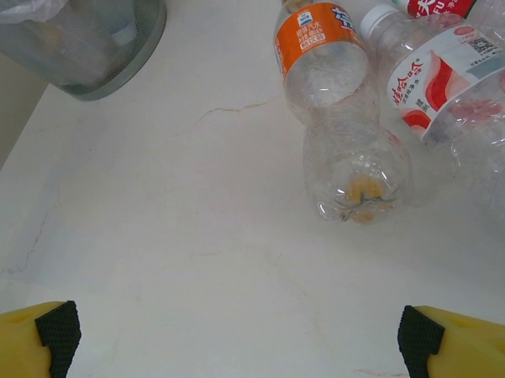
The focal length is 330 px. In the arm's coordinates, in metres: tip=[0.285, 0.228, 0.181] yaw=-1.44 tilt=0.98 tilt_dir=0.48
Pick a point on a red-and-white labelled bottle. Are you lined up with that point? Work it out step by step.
Red-and-white labelled bottle: at (438, 76)
Where the gripper would land, going straight down: (345, 339)
Offset right in the image ≈ 0.086 m
Offset up in the image ≈ 0.151 m
Image right, in the arm's axes = (cos(yaw), sin(yaw)) = (cos(-1.44), sin(-1.44)) = (0.130, -0.991)
Image up, in the arm's axes = (-sin(yaw), cos(yaw)) = (0.991, 0.130)
Move = offset right * image right + offset up * image up = 0.086 * (0.130, -0.991) + 0.151 * (0.991, 0.130) = (0.161, -0.066) m
New position = tip + move = (0.285, 0.228) + (0.161, -0.066) = (0.446, 0.162) m
Length of the move = sqrt(0.161^2 + (-0.066)^2) = 0.174 m
Lined up (within 0.02 m)? 0.174 >= 0.02, so no
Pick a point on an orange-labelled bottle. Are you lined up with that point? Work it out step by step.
Orange-labelled bottle: at (328, 101)
Where the gripper would land, going straight down: (345, 339)
Offset right in the image ≈ 0.018 m (as if seen from straight overhead; perspective puts the point's pixel left of the landing spot)
Offset up in the image ≈ 0.160 m
Image right, in the arm's axes = (cos(yaw), sin(yaw)) = (cos(-1.44), sin(-1.44)) = (0.130, -0.991)
Image up, in the arm's axes = (-sin(yaw), cos(yaw)) = (0.991, 0.130)
Move = offset right * image right + offset up * image up = 0.018 * (0.130, -0.991) + 0.160 * (0.991, 0.130) = (0.161, 0.003) m
New position = tip + move = (0.285, 0.228) + (0.161, 0.003) = (0.446, 0.231) m
Length of the move = sqrt(0.161^2 + 0.003^2) = 0.161 m
Lined up (within 0.02 m)? 0.161 >= 0.02, so no
